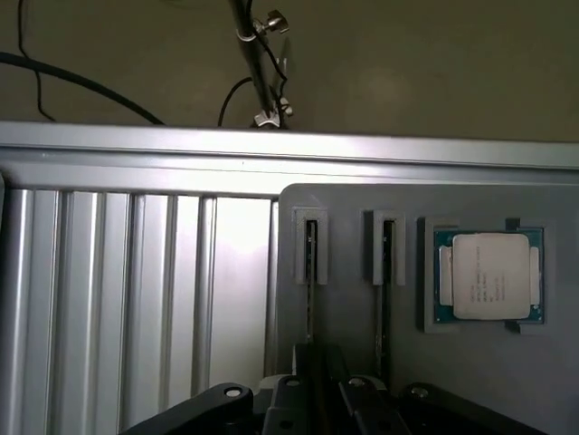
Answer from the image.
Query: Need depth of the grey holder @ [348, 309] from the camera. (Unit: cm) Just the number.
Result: 18.8
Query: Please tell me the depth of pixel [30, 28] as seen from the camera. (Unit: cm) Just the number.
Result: 108.1
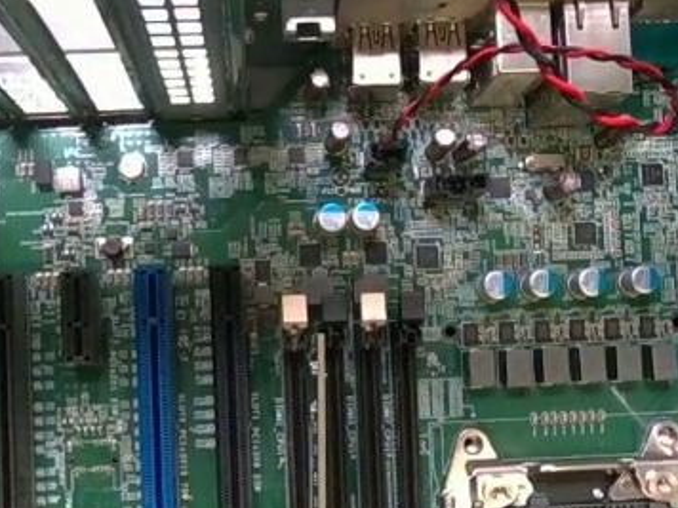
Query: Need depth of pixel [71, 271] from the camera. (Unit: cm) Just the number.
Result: 20.1
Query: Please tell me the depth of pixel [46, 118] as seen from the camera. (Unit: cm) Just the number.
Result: 20.5
